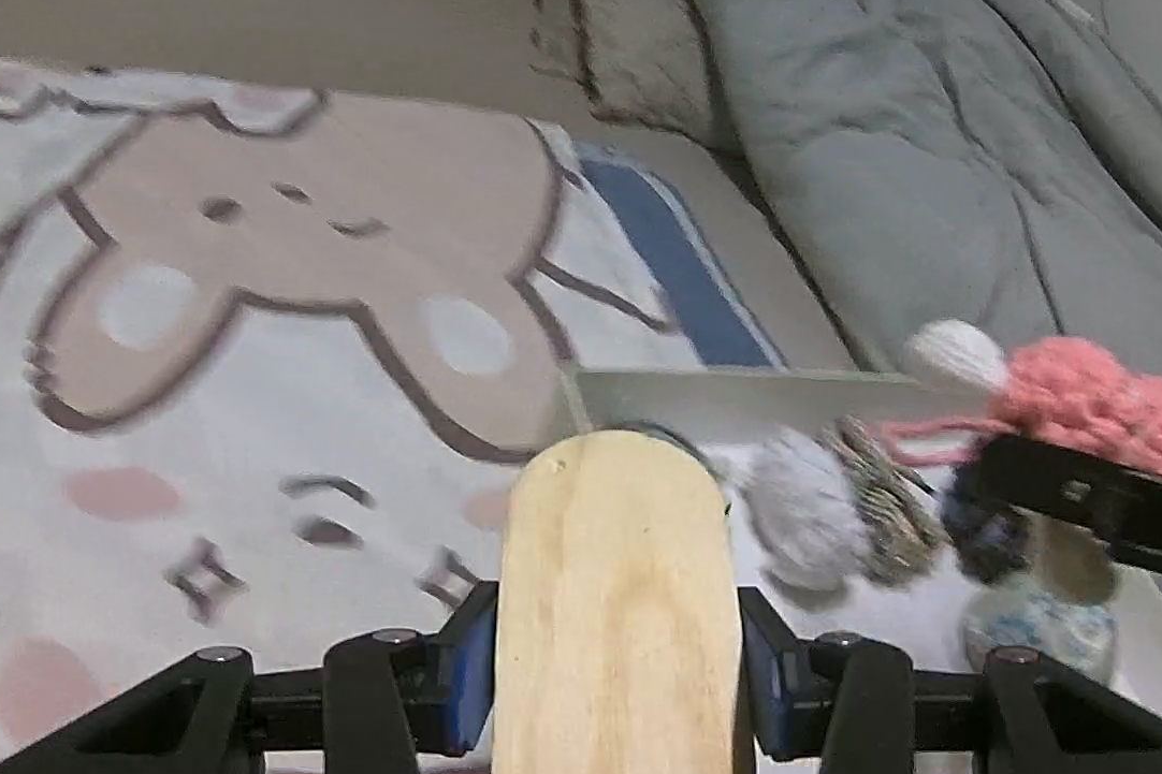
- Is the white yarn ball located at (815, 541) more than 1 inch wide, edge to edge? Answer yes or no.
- yes
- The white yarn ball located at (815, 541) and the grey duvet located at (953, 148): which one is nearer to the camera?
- the white yarn ball
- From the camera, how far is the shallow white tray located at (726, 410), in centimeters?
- 40.3 centimeters
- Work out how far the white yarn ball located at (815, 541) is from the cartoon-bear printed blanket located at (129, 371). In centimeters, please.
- 31.7 centimeters
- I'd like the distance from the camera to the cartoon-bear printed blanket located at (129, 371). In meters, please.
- 0.313 meters
